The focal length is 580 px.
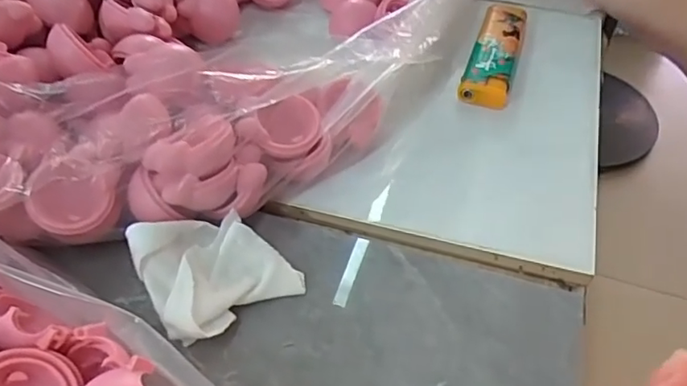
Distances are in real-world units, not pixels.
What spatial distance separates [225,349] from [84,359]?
0.04 meters

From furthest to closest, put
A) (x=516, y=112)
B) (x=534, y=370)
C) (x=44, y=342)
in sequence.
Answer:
1. (x=516, y=112)
2. (x=534, y=370)
3. (x=44, y=342)

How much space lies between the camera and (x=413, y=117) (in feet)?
0.91

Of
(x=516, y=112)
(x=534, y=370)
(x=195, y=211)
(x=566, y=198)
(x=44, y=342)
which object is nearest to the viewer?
(x=44, y=342)

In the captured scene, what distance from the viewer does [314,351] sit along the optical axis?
0.669 ft

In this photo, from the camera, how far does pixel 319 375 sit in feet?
0.65

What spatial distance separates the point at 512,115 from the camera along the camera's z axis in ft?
0.93

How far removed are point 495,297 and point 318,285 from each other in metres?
0.07

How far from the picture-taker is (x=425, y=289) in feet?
0.72

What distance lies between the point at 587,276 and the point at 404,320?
0.244ft

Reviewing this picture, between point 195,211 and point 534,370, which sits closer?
point 534,370

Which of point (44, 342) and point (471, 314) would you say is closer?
point (44, 342)

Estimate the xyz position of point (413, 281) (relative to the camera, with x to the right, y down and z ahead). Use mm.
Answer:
(27, 34, 223)

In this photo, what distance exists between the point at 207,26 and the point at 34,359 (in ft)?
0.64

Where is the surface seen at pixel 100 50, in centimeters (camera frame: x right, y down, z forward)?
(-11.1, -6.5, 26.4)

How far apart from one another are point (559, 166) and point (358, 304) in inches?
4.50

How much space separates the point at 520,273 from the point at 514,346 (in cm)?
3.8

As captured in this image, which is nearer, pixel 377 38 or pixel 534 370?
pixel 534 370

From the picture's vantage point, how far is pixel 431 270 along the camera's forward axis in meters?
0.23

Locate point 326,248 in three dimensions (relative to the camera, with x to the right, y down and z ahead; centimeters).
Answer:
(-0.7, 2.2, 23.2)

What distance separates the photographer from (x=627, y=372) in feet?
3.37

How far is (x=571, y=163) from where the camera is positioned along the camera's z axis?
0.26m

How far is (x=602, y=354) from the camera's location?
1077mm
